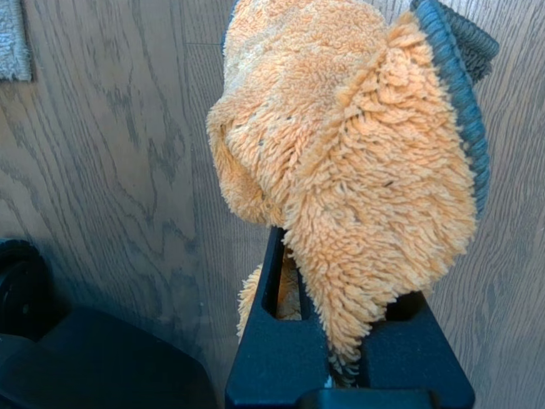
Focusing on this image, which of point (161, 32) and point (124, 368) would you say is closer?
point (161, 32)

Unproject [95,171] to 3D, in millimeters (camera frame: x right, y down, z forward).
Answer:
(-191, -36, 448)

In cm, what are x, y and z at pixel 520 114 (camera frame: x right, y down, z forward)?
(24.8, -9.0, 38.8)

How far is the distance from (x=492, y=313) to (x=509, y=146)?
221mm

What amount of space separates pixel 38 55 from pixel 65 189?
14.1 centimetres

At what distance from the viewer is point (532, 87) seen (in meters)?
0.38

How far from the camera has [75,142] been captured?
43.5 centimetres

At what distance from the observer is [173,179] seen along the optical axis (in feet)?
1.46

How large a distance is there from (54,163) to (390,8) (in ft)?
1.24

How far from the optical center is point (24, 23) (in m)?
0.39

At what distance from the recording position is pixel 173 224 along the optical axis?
46.9 centimetres

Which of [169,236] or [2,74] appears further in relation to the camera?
[169,236]

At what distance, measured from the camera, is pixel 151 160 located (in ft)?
1.43

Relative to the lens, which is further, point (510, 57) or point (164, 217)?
point (164, 217)

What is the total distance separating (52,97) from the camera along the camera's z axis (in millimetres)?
417

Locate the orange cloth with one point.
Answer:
(349, 164)

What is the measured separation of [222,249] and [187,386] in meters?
0.17

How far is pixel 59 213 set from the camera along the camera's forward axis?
474 mm
